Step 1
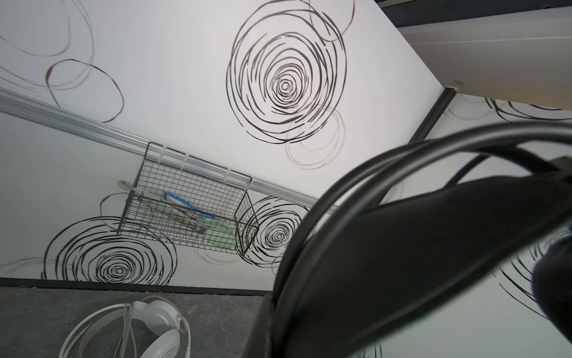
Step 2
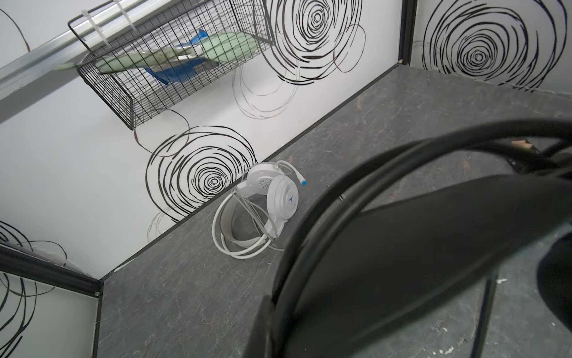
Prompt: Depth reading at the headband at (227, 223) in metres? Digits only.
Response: 0.521

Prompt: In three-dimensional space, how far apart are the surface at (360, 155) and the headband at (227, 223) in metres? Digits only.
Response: 0.374

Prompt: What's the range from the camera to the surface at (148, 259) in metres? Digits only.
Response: 0.557

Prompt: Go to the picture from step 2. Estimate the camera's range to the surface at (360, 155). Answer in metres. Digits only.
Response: 0.547

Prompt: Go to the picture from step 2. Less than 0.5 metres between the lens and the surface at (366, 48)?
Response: no

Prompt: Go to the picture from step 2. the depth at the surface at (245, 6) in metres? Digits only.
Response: 0.467

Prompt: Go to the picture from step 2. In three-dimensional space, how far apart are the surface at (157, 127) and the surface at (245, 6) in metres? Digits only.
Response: 0.326

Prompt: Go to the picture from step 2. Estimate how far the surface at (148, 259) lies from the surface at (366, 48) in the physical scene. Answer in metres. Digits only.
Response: 0.871

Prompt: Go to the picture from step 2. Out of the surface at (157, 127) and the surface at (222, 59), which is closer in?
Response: surface at (222, 59)

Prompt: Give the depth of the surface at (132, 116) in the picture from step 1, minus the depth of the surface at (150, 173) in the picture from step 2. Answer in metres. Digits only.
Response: -0.082

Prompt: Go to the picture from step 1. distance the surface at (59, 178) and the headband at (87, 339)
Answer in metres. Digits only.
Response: 0.347

